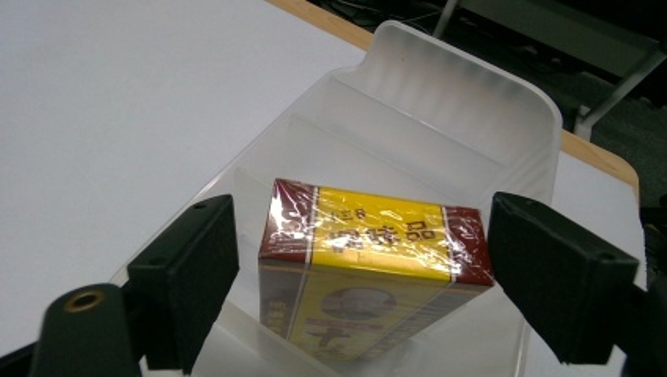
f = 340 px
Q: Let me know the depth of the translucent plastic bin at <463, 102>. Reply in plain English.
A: Roughly 23cm.
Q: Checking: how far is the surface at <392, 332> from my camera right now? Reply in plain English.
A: 13cm, roughly.
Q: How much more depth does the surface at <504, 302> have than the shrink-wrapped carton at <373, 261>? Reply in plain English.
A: I'd say 5cm.
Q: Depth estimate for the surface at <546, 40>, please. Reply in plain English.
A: It's 142cm away.
